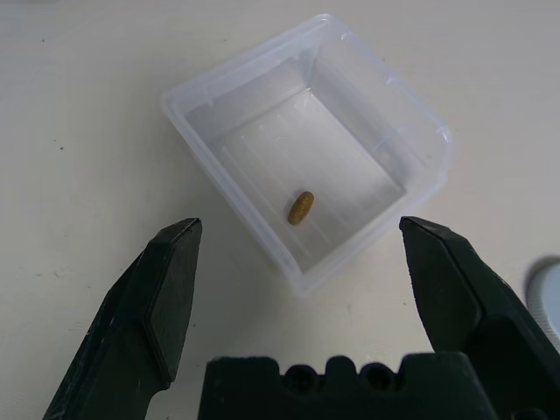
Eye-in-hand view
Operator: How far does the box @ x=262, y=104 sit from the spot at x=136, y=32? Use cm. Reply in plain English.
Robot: About 10.1 cm apart.
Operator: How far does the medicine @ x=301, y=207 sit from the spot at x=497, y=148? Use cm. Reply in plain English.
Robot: About 13.2 cm apart.
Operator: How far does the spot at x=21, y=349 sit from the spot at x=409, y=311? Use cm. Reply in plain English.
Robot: About 17.9 cm apart.
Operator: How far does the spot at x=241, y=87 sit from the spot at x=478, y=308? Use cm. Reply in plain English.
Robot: About 16.9 cm apart.
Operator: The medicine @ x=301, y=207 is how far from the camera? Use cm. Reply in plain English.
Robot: 18.4 cm or so.
